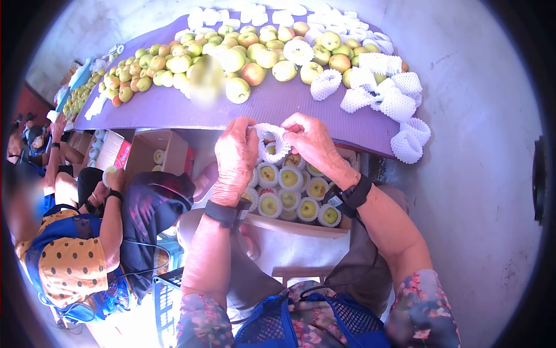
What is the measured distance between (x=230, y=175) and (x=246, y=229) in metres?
0.511

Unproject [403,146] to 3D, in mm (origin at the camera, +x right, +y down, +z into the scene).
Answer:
(285, -75, 320)

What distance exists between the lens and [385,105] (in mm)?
320

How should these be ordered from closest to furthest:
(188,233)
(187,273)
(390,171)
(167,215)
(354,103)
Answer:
(187,273) < (188,233) < (354,103) < (167,215) < (390,171)

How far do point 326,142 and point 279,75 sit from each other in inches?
10.21

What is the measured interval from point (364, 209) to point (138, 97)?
32.19 inches

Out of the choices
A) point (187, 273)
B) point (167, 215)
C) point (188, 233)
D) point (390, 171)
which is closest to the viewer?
point (187, 273)

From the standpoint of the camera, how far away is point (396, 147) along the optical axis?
0.344m

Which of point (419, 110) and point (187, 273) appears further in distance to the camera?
point (419, 110)

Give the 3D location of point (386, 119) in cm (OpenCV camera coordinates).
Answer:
(29.6, -16.4, 39.0)

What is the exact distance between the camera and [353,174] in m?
0.261

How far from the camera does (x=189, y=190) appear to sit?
619 mm

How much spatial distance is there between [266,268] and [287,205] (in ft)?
1.040

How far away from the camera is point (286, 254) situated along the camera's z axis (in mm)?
716

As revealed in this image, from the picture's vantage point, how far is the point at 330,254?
70.5 centimetres

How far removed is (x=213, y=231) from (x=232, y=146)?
0.452 feet

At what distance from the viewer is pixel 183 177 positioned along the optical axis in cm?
60.8

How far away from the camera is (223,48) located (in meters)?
0.390

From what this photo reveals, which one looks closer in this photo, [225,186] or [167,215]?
[225,186]

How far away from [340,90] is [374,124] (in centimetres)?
12.8

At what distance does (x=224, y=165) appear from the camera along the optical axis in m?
0.275

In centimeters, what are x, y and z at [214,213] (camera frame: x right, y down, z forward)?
(-9.8, 5.3, 26.5)
